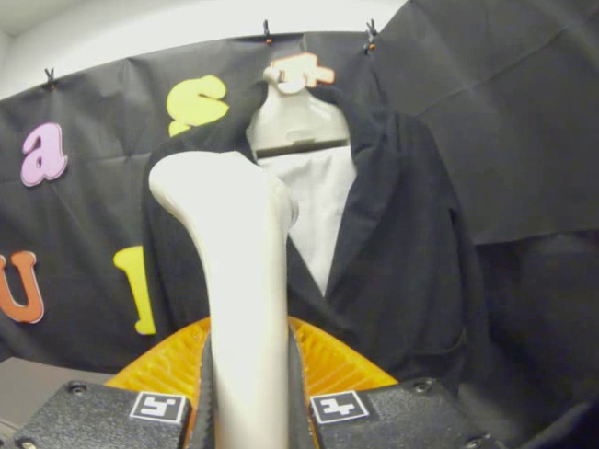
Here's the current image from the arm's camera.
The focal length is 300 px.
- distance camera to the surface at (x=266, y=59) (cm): 82.7
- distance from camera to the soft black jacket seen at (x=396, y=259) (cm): 35.3
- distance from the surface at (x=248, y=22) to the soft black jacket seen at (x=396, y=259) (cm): 109.4
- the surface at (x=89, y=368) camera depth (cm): 69.5
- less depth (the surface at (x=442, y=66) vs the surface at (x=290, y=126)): surface at (x=290, y=126)
